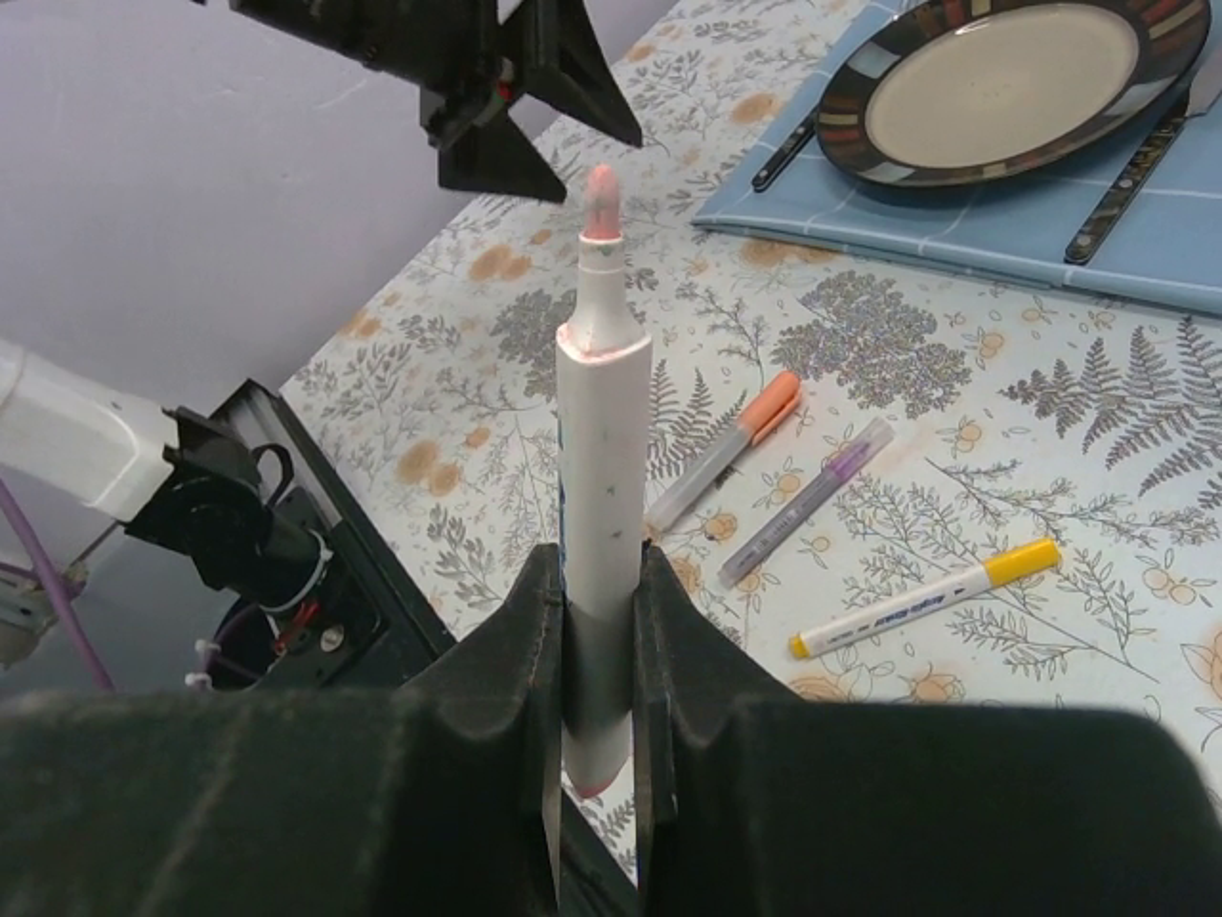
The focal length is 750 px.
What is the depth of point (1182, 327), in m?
0.355
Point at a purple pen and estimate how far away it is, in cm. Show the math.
Location: (867, 444)
Endpoints: (722, 582), (888, 424)
Size in pixels = √((888 − 722)² + (582 − 424)²) = 229 px
Physical size ≈ 11.9 cm
Depth = focal length × physical size / size in pixels = 750 × 11.9 / 229 = 39.0 cm
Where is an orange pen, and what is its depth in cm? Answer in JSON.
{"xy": [778, 400], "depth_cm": 42.3}
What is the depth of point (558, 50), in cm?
36.3
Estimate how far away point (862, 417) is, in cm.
41.3
